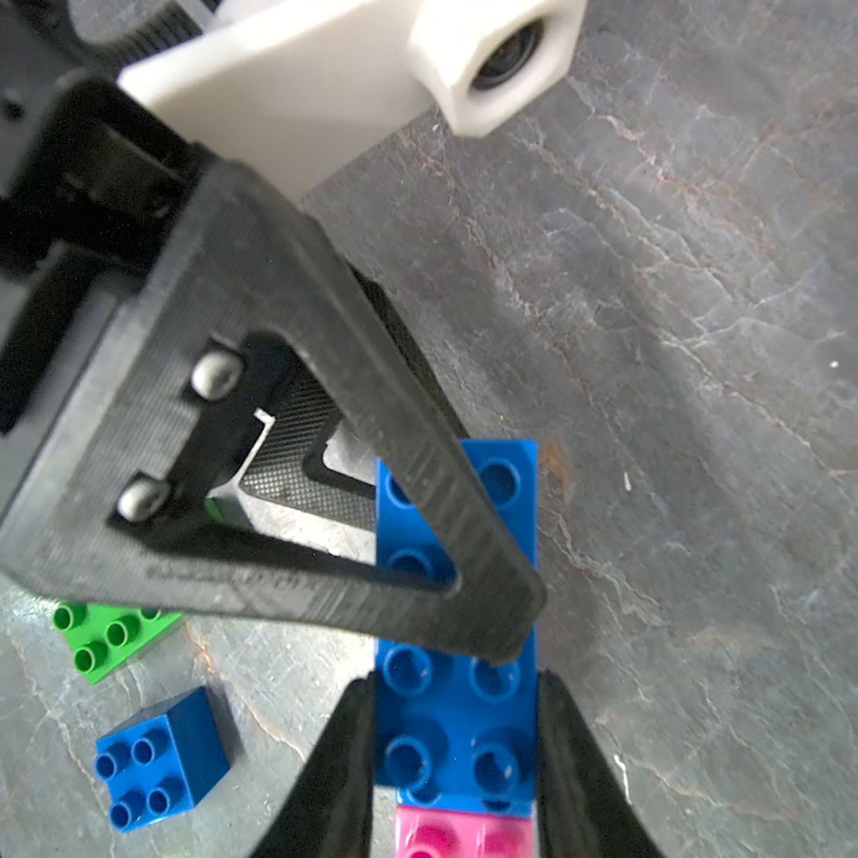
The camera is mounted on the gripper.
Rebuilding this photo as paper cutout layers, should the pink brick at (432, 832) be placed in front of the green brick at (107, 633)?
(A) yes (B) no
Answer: A
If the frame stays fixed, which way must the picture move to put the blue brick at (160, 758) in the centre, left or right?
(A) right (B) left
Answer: A
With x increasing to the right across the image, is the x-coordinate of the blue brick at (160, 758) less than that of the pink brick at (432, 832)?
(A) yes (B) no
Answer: A
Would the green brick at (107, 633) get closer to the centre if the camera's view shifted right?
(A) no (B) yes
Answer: A
